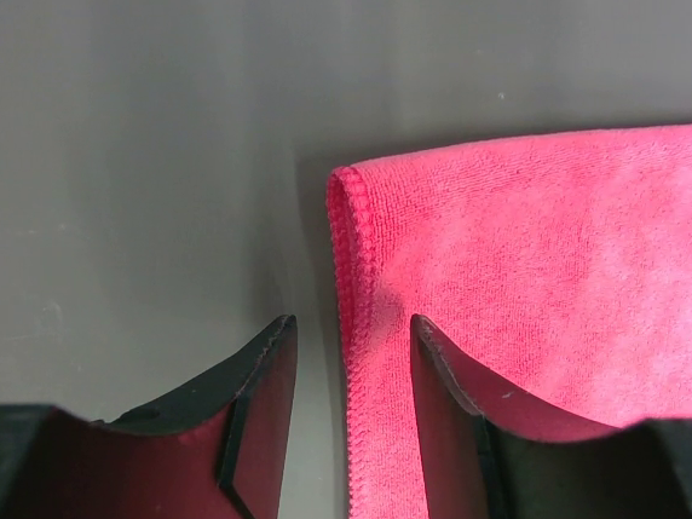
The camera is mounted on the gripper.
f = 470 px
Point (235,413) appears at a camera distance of 3.1 inches.
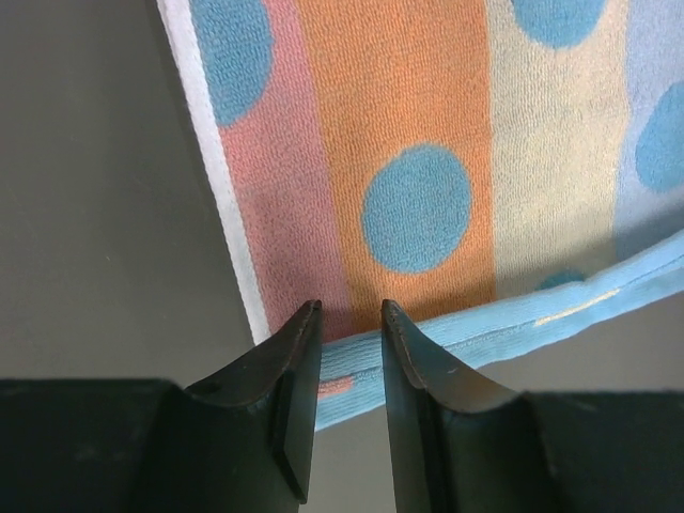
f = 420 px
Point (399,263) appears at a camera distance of 6.1 inches.
